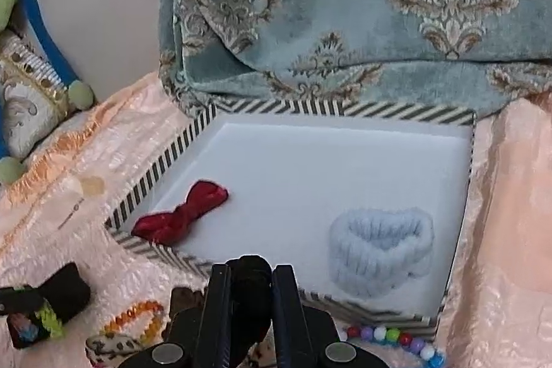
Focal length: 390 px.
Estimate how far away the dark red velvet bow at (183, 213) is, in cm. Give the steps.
Physical span: about 9.5 cm
Edges: (145, 238), (223, 188)
Span in pixels = sqrt((223 - 145)^2 + (238 - 188)^2) = 93 px
Depth = focal length * physical span / span in pixels = 390 * 9.5 / 93 = 39.8 cm
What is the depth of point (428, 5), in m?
0.40
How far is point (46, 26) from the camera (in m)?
0.84
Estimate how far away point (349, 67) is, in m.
0.48
